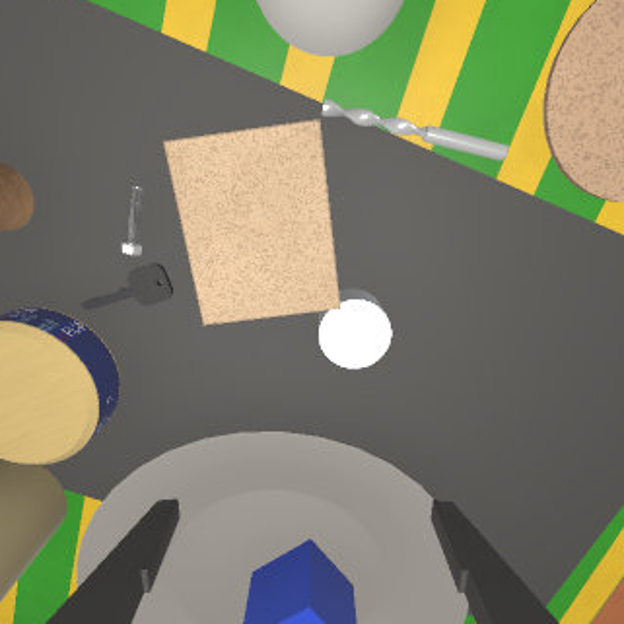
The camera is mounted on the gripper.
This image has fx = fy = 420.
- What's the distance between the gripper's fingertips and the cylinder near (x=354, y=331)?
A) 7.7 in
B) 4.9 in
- B
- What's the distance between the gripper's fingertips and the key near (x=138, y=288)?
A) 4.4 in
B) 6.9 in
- B
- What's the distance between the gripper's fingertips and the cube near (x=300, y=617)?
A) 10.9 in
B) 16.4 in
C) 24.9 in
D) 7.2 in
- D
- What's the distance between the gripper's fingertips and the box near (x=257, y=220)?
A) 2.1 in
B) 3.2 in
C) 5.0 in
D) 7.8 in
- C
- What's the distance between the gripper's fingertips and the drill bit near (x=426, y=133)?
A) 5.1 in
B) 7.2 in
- B
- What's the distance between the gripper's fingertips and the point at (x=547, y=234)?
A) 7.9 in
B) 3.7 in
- A
